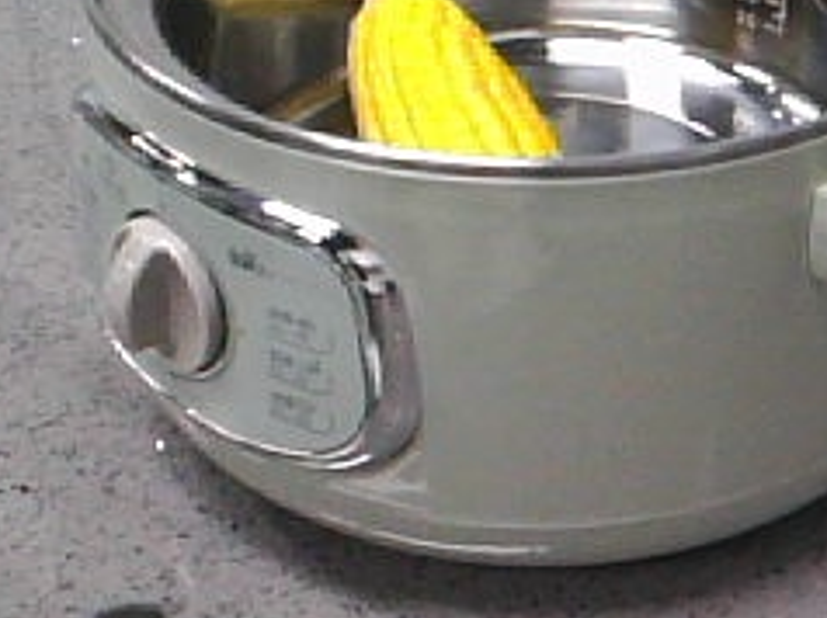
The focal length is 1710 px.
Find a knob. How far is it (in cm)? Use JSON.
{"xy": [161, 296], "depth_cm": 39.7}
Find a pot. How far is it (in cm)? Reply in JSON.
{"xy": [623, 348], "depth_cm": 37.8}
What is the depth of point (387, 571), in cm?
44.4
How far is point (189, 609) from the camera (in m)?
0.435
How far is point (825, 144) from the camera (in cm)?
36.7
